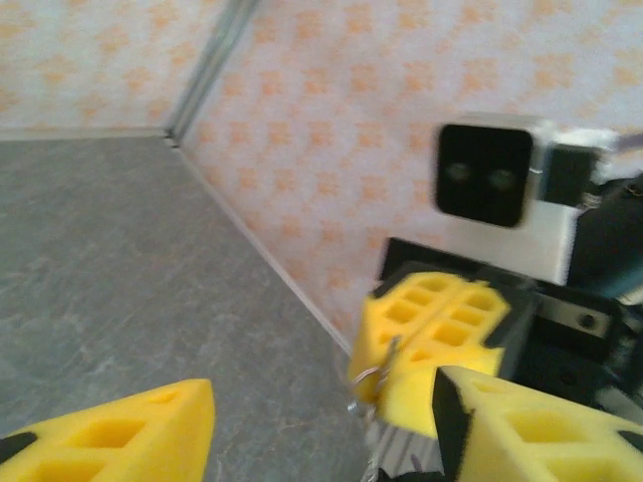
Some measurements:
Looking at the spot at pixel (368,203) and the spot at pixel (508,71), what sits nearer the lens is the spot at pixel (508,71).
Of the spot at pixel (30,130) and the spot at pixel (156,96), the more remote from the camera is the spot at pixel (156,96).
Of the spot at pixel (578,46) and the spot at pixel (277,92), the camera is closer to the spot at pixel (578,46).
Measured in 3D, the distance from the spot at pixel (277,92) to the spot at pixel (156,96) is 24.4 cm.
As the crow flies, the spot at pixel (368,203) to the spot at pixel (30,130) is 56.9 cm.
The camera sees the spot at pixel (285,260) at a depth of 84.6 cm.
